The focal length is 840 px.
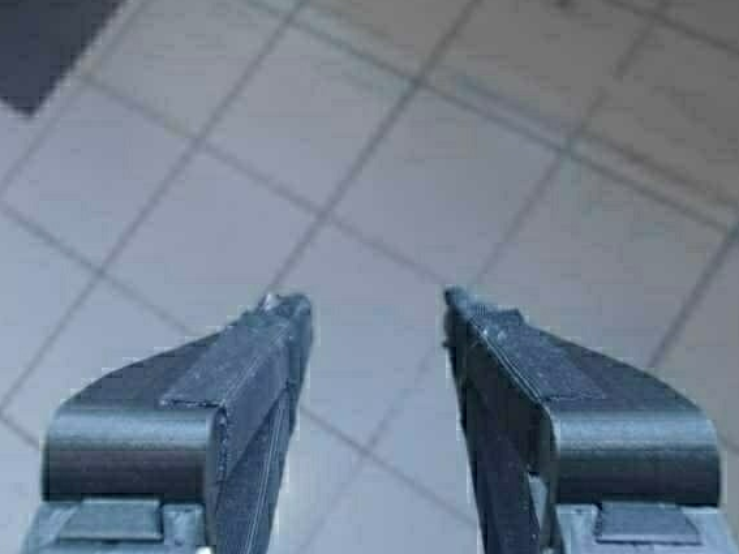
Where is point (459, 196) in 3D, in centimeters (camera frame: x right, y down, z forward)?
(14.3, -12.9, 132.9)

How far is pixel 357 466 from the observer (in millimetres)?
1246

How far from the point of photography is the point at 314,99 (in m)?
1.435

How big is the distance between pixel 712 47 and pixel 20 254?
47.61 inches

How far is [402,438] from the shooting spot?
124.3 cm

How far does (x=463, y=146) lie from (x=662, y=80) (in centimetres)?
33.8

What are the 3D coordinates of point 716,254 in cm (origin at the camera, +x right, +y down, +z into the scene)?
(51.4, -3.3, 121.6)

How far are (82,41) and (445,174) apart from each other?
74.4 centimetres

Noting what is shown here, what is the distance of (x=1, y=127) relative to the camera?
154.8 cm

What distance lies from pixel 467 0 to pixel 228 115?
0.459 metres

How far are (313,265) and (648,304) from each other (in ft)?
1.708

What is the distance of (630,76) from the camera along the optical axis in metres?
1.332

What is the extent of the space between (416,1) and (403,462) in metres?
0.787

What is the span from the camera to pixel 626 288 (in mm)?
1231

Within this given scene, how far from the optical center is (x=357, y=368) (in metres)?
1.285

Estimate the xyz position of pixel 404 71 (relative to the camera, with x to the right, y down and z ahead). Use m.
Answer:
(0.060, -0.352, 1.417)

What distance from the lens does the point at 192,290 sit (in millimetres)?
1378

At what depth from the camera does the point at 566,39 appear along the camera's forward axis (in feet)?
4.511
